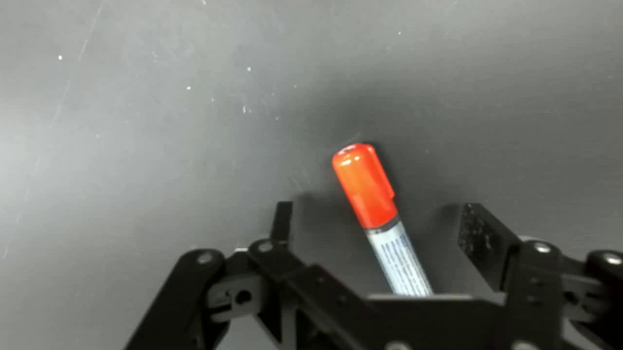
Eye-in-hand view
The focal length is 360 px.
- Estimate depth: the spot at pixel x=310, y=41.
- 0.156m
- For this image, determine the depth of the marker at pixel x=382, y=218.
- 0.159m
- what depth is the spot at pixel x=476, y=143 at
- 0.164m
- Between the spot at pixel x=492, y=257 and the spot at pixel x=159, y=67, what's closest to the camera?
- the spot at pixel x=492, y=257
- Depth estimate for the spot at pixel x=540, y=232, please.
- 0.174m
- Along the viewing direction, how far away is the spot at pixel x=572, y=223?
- 0.172m
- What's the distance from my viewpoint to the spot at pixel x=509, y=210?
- 0.172m
